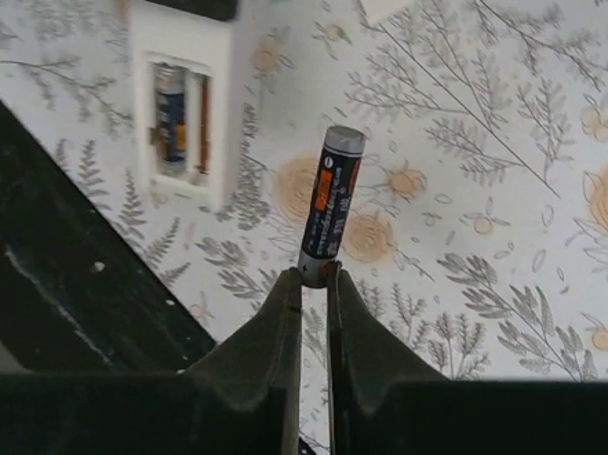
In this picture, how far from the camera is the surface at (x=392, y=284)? I'd estimate 12.1 inches.
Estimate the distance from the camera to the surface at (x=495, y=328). Looks like 11.8 inches.
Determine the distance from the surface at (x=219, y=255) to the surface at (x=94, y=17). The distance is about 6.3 inches.
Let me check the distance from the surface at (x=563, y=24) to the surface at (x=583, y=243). Roughly 4.4 inches.
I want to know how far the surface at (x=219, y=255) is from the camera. 12.9 inches or so.
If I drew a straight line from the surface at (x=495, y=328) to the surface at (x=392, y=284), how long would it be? It comes to 2.4 inches.
